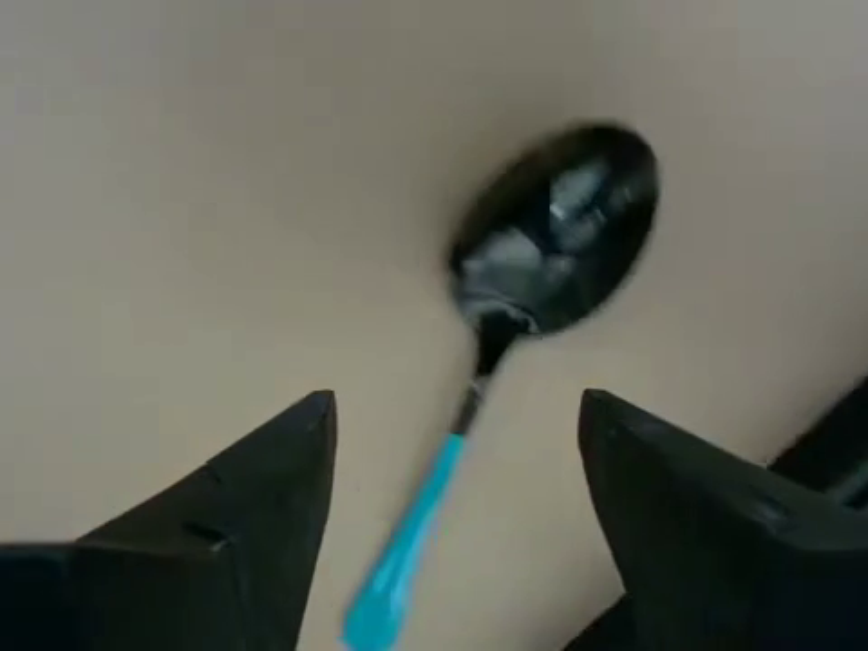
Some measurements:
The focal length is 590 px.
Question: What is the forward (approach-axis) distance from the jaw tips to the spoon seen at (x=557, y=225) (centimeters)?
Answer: 2.6 cm.

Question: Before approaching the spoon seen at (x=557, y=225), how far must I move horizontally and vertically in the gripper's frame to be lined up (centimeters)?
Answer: 1.9 cm to the right, 3.1 cm up.

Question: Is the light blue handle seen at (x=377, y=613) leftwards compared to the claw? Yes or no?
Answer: Yes.

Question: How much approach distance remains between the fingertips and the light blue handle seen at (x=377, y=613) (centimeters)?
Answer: 6.4 cm.

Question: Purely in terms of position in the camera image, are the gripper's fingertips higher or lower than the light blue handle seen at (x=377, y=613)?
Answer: Higher.

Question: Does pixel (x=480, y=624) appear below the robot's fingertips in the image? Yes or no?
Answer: Yes.

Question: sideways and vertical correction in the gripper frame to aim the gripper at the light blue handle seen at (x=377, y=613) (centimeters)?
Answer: 2.5 cm to the left, 11.7 cm down.

